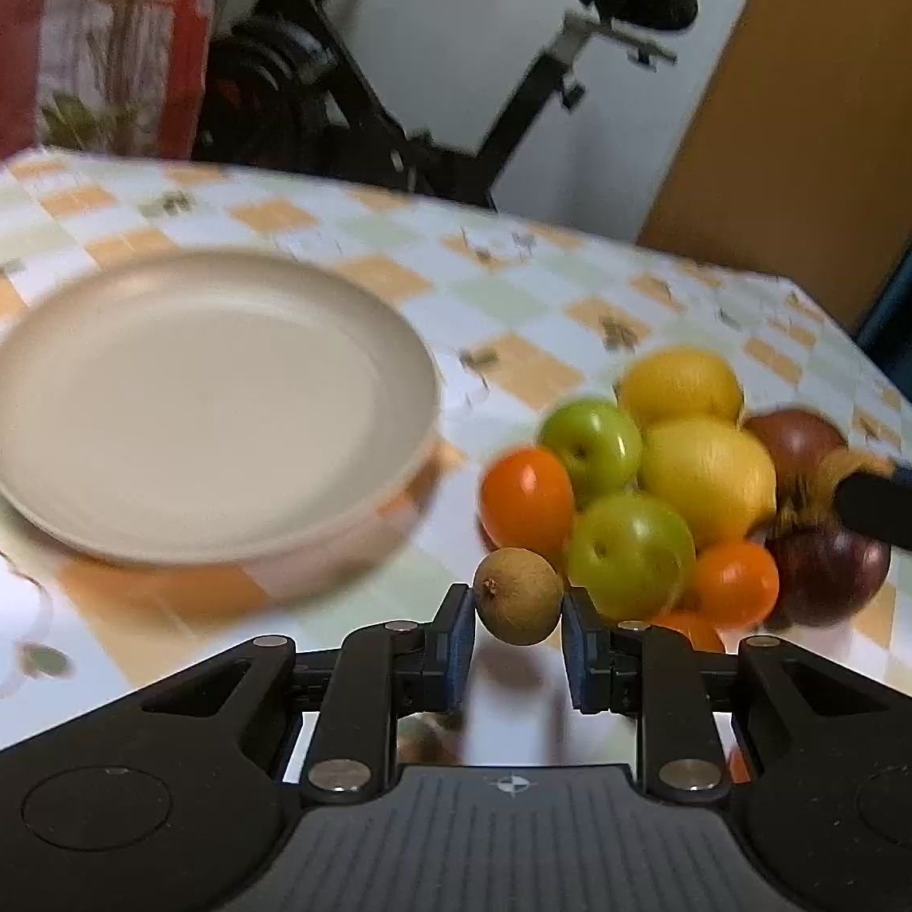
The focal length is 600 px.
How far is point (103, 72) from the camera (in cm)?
62.7
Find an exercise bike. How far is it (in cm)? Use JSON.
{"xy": [285, 61], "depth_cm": 89.4}
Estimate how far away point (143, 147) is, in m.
0.812
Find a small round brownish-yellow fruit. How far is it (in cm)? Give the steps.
Location: (515, 583)
Edges: (510, 643), (523, 549)
Size in pixels = √((523 - 510)² + (643 - 549)²) = 95 px
Real size ≈ 2.4 cm
Depth = focal length · real size / size in pixels = 600 · 2.4 / 95 = 15.2 cm
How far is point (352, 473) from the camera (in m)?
0.208
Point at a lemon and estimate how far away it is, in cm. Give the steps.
Location: (701, 464)
Edges: (660, 423), (757, 523)
Size in pixels = √((757 - 660)² + (523 - 423)²) = 139 px
Real size ≈ 5.8 cm
Depth = focal length · real size / size in pixels = 600 · 5.8 / 139 = 25.0 cm
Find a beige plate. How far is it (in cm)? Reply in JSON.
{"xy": [187, 406], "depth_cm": 21.4}
